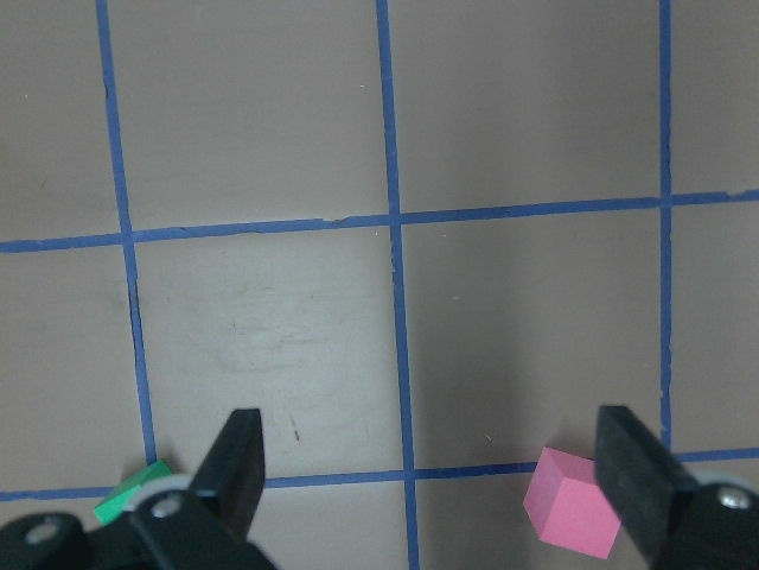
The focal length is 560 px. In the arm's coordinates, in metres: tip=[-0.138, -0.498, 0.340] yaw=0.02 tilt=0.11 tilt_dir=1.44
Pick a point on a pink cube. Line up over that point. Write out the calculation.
Pink cube: at (573, 517)
Where the gripper would land: (404, 291)
Error right in the picture ≈ 0.134 m
Error up in the picture ≈ -0.183 m
Picture right, in the arm's axes = (cos(yaw), sin(yaw)) = (cos(0.02), sin(0.02)) = (1.000, 0.020)
Picture up, in the arm's axes = (-sin(yaw), cos(yaw)) = (-0.020, 1.000)
Move = error right * picture right + error up * picture up = 0.134 * (1.000, 0.020) + (-0.183) * (-0.020, 1.000) = (0.138, -0.180) m
New position = tip + move = (-0.138, -0.498) + (0.138, -0.180) = (0.000, -0.678) m
Distance to move = sqrt(0.138^2 + (-0.180)^2) = 0.227 m
Lined up already (within 0.02 m)? 0.227 >= 0.02, so no
